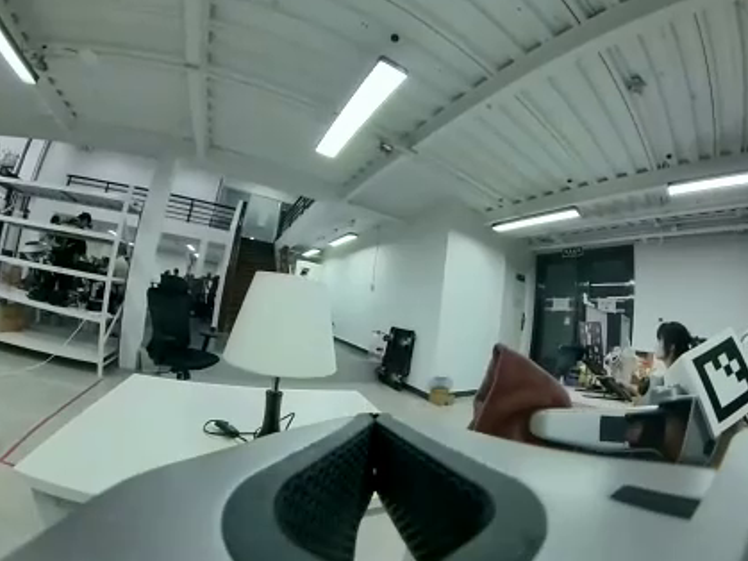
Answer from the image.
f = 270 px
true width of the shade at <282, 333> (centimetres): 16.7
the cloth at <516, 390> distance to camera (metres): 0.202
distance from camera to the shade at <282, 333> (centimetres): 43.7
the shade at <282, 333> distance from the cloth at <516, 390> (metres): 0.357
